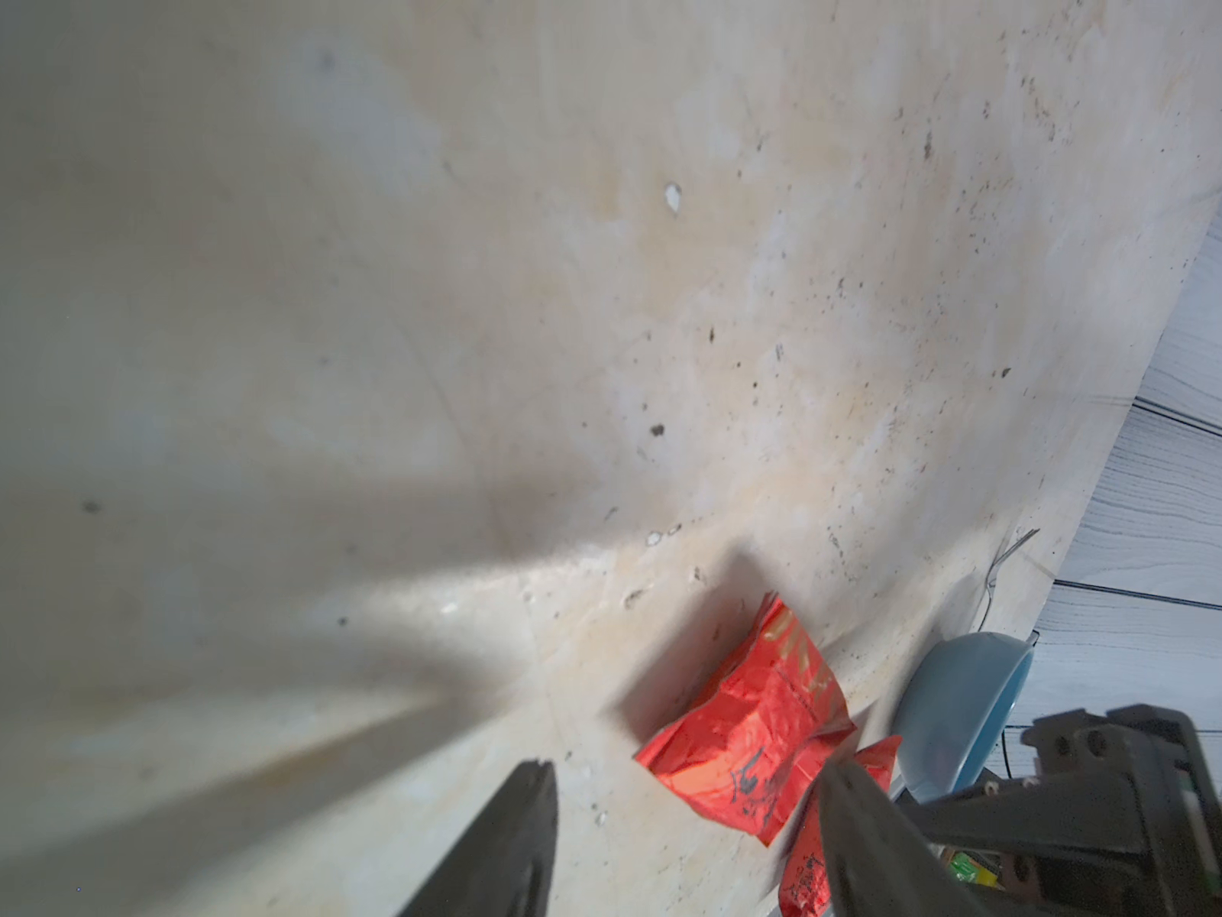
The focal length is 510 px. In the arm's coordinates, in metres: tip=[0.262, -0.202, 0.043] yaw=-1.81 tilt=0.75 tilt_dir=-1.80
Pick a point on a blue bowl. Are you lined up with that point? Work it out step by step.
Blue bowl: pixel (959, 695)
Spot straight below the gripper: (581, 678)
Error right in the picture ~ 0.219 m
Error up in the picture ~ -0.143 m
Picture right, in the arm's axes = (cos(yaw), sin(yaw)) = (cos(-1.81), sin(-1.81)) = (-0.237, -0.972)
Picture up, in the arm's axes = (-sin(yaw), cos(yaw)) = (0.972, -0.237)
Move = error right * picture right + error up * picture up = 0.219 * (-0.237, -0.972) + (-0.143) * (0.972, -0.237) = (-0.191, -0.179) m
New position = tip + move = (0.262, -0.202) + (-0.191, -0.179) = (0.071, -0.381) m
Distance to move = sqrt((-0.191)**2 + (-0.179)**2) = 0.262 m
Lined up (within 0.02 m)? 0.262 >= 0.02, so no
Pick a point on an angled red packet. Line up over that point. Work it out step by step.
Angled red packet: pixel (741, 756)
Spot straight below the gripper: (581, 678)
Error right in the picture ~ 0.028 m
Error up in the picture ~ -0.026 m
Picture right, in the arm's axes = (cos(yaw), sin(yaw)) = (cos(-1.81), sin(-1.81)) = (-0.237, -0.972)
Picture up, in the arm's axes = (-sin(yaw), cos(yaw)) = (0.972, -0.237)
Move = error right * picture right + error up * picture up = 0.028 * (-0.237, -0.972) + (-0.026) * (0.972, -0.237) = (-0.032, -0.021) m
New position = tip + move = (0.262, -0.202) + (-0.032, -0.021) = (0.230, -0.223) m
Distance to move = sqrt((-0.032)**2 + (-0.021)**2) = 0.038 m
Lined up before moving (within 0.02 m)? 0.038 >= 0.02, so no
